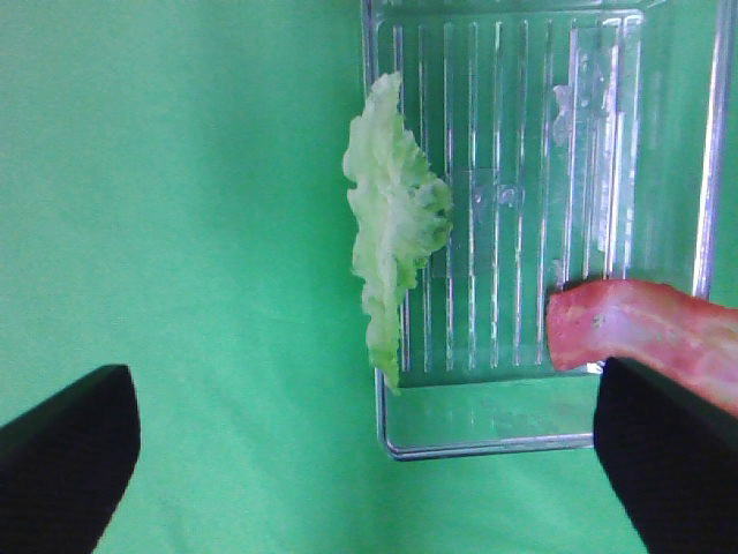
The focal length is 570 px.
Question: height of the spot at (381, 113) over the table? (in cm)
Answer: 7.1

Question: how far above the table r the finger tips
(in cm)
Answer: 14.7

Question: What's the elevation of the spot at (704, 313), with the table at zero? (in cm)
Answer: 5.5

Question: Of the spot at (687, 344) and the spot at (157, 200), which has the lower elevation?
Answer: spot at (157, 200)

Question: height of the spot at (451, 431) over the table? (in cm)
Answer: 3.1

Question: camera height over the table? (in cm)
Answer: 25.7

